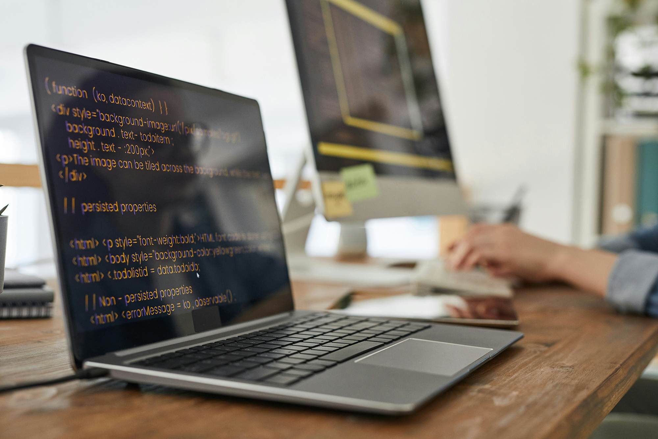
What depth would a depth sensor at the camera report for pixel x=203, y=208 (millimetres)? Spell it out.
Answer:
Five hundred eighty-nine millimetres.
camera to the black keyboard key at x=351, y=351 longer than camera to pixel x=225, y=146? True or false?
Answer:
False.
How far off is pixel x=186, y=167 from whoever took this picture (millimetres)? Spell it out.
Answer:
Five hundred eighty-three millimetres.
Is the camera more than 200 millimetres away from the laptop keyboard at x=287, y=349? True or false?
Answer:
True.
